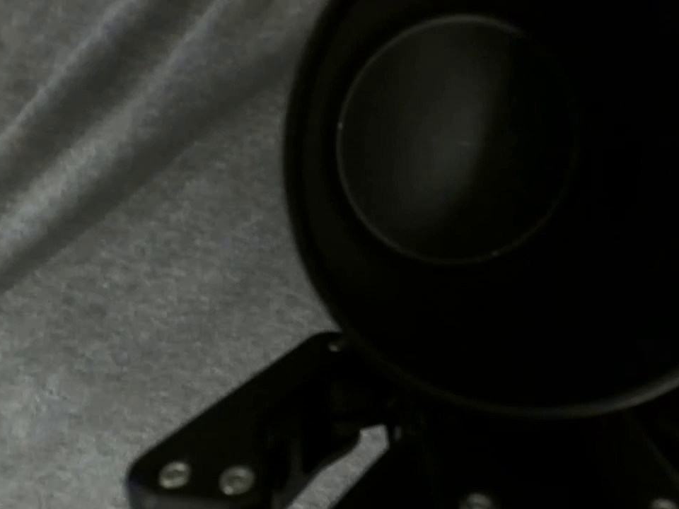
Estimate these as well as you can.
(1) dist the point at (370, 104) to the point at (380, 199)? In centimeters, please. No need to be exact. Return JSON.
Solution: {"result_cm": 3}
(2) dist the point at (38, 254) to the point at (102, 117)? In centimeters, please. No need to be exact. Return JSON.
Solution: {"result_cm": 6}
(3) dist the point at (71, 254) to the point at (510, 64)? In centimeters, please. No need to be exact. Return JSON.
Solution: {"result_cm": 17}
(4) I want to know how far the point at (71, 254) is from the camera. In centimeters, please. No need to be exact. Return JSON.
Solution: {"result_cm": 20}
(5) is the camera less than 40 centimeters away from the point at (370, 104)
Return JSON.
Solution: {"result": true}
